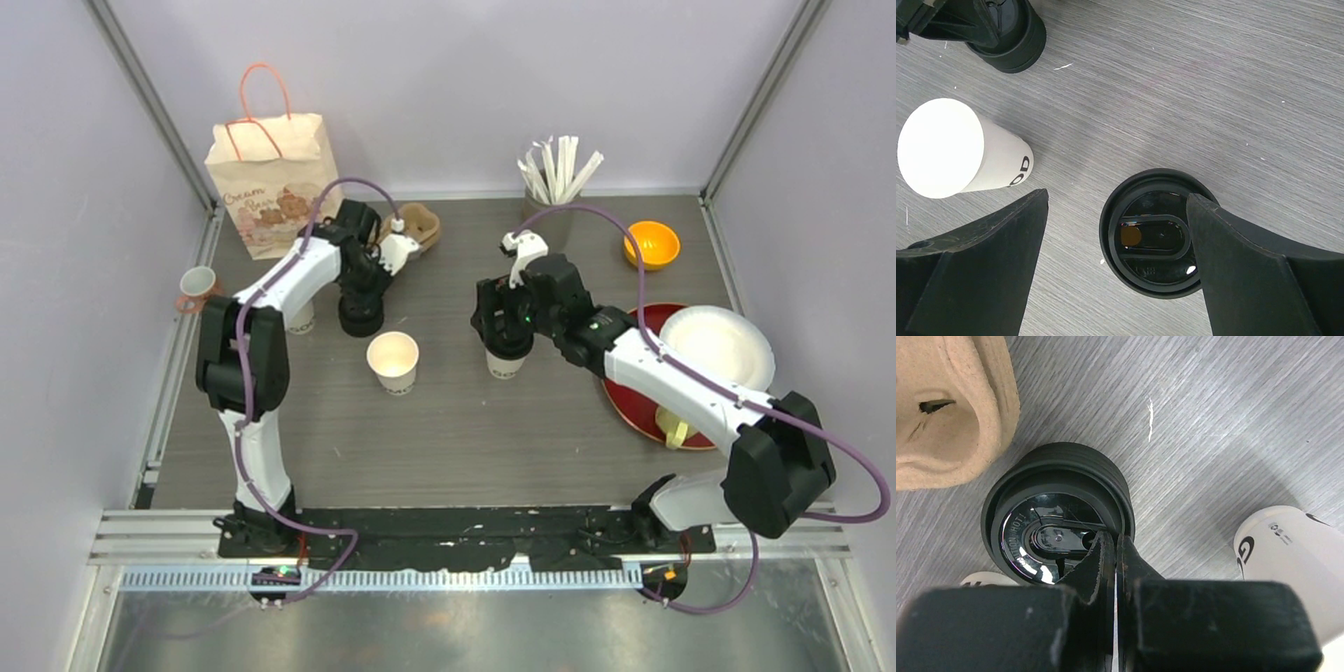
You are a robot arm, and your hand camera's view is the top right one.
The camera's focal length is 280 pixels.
The lateral shift required before the jaws line up with the black lid @ (x=1158, y=241) is 2.7 centimetres right.
The camera is separated from the black lid @ (x=1158, y=241) by 17.7 centimetres.
